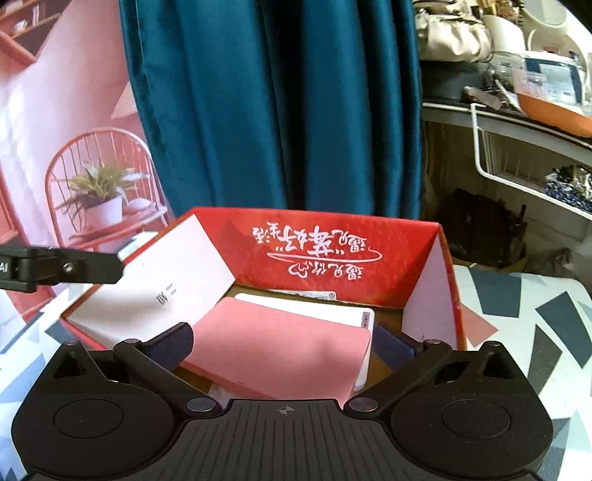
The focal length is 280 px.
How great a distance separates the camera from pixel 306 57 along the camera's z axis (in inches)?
12.19

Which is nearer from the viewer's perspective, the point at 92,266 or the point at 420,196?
the point at 92,266

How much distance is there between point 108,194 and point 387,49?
2.878ft

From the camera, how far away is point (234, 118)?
0.370 metres

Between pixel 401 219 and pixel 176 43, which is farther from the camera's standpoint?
pixel 176 43

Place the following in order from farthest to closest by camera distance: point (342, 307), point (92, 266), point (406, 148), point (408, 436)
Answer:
point (406, 148), point (342, 307), point (92, 266), point (408, 436)

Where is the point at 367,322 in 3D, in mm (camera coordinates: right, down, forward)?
(92, 70, 291)

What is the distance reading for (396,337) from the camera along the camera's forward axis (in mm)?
103

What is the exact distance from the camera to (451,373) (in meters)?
0.069

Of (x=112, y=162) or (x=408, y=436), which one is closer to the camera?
(x=408, y=436)

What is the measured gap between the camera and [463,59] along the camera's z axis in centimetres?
31.2

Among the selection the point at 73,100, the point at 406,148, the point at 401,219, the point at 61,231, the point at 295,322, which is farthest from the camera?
the point at 61,231

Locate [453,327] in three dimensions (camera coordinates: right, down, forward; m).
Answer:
(0.106, 0.043, 0.145)

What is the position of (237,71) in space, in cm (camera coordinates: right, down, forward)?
(-6.4, -26.2, 32.0)

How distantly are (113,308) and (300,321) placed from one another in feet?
0.625

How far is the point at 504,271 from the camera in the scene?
1.835ft

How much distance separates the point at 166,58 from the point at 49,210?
693 mm

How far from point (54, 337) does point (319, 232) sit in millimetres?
452

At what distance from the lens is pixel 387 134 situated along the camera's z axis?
1.220ft

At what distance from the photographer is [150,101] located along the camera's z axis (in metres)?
0.372

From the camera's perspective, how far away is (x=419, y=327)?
220mm

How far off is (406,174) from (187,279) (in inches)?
14.91

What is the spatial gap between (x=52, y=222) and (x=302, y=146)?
84.4 cm
